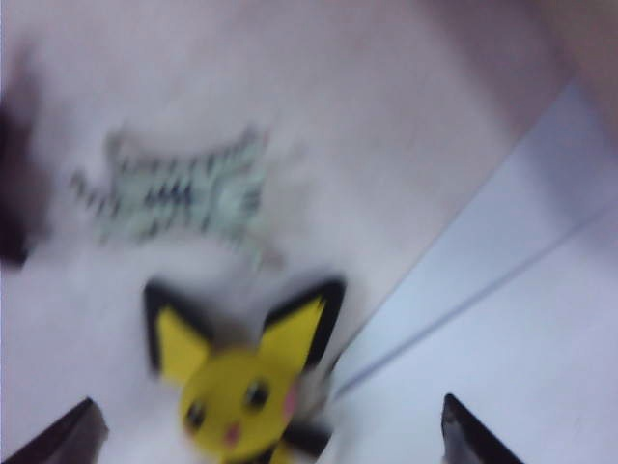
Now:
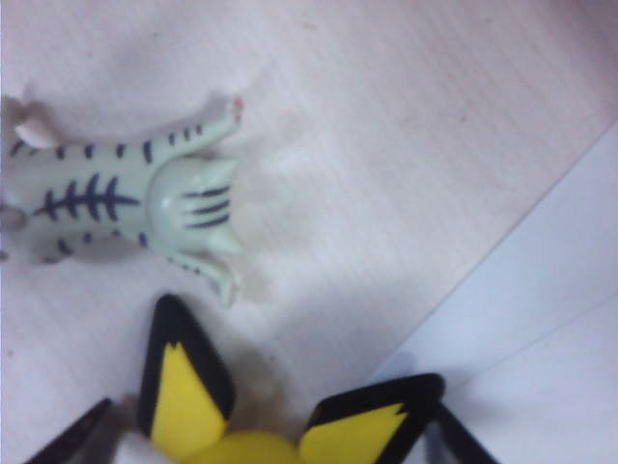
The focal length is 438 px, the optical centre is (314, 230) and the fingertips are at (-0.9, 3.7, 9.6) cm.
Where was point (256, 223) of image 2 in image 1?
[276, 216]
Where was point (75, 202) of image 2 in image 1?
[165, 200]
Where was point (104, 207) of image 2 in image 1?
[183, 203]
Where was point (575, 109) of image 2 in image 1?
[487, 142]
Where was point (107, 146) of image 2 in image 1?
[185, 162]
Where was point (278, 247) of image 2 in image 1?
[291, 232]
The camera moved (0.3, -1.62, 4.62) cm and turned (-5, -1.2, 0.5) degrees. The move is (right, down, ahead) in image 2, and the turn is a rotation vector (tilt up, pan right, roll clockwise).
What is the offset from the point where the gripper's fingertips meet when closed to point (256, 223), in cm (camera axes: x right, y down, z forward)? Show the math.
In image 1: (276, 216)
Lens distortion: small
Corrected for the turn = (276, 216) rotated by (5, 1.2, -0.5) degrees = (285, 178)
Parallax in y = 178 - 223 = -45 px
Pixels from centre = 178 - 230 = -52 px
Depth = (focal length * move down - pixels from centre * move ahead) / parallax = (438 * (-1.62) - (-52) * 4.62) / (-45) = (-709.56 - (-240.24)) / (-45) = -469.32 / (-45) = 10.4 cm
Right of the camera = (x - centre x) * depth / focal length = (256 - 314) * 10.4 / 438 = -1.4 cm
Down from the camera = (y - centre y) * depth / focal length = (223 - 230) * 10.4 / 438 = -0.2 cm
Offset = (right, down, depth) - fingertips = (-1.4, -0.2, 10.4) - (-0.9, 3.7, 9.6) = (-0.5, -3.9, 0.8) cm
Between the fingers? no
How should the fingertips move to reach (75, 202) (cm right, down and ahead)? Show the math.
In image 1: (165, 200)
Lens distortion: small
Corrected for the turn = (165, 200) rotated by (5, 1.2, -0.5) degrees = (173, 163)
Parallax in x = 173 - 75 = 98 px
Pixels from centre = 173 - 314 = -141 px
Depth = (focal length * move right - pixels from centre * move ahead) / parallax = (438 * 0.3 - (-141) * 4.62) / 98 = (131.4 - (-651.42)) / 98 = 782.82 / 98 = 8.0 cm
Right of the camera = (x - centre x) * depth / focal length = (75 - 314) * 8.0 / 438 = -4.4 cm
Down from the camera = (y - centre y) * depth / focal length = (202 - 230) * 8.0 / 438 = -0.5 cm
Offset = (right, down, depth) - fingertips = (-4.4, -0.5, 8.0) - (-0.9, 3.7, 9.6) = (-3.5, -4.2, -1.6) cm
Between the fingers? no
